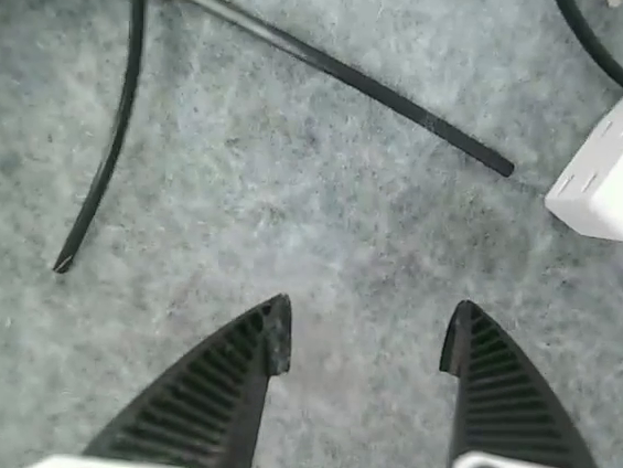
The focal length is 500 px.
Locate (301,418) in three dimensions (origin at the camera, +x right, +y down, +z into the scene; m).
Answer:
(-0.004, 0.068, 0.184)

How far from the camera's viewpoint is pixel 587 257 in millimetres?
178

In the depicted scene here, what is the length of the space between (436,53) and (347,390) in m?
0.12

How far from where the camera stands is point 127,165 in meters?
0.17

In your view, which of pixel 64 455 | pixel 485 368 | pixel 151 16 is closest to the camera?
pixel 485 368

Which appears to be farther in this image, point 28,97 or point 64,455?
point 64,455

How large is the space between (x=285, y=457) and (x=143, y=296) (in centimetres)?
7.9

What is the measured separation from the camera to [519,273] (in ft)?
0.58

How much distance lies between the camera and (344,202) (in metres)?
0.17

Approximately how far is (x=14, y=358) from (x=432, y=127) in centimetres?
16.3

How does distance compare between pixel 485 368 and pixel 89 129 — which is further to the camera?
pixel 89 129

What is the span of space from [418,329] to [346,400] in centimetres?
3.7

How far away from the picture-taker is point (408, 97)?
0.17m

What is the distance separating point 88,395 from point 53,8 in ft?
0.42

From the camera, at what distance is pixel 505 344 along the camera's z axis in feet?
0.36

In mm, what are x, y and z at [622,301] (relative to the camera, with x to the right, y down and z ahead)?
(116, 25, 181)

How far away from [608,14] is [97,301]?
0.20 metres

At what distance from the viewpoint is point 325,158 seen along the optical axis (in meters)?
0.17

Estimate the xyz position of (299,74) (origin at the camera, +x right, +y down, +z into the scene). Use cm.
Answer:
(-0.4, -5.2, 16.3)

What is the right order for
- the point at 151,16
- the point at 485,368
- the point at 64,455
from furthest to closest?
the point at 64,455
the point at 151,16
the point at 485,368

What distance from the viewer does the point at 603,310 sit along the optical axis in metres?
0.18

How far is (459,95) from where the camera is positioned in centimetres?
16.6
